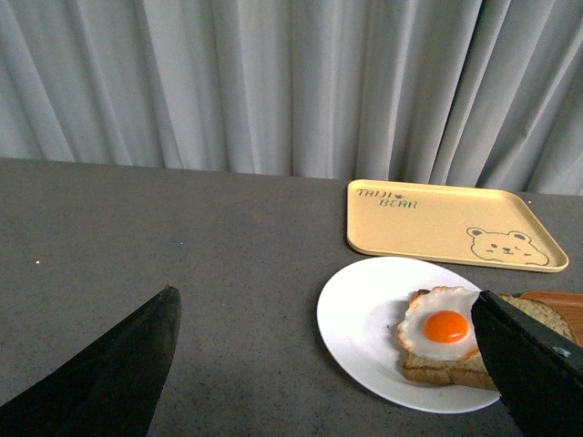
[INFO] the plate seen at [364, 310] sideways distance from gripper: right 0.077 meters
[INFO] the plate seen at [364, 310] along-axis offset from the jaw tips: 0.236 meters
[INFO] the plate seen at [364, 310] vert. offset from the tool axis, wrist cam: down 0.228 meters
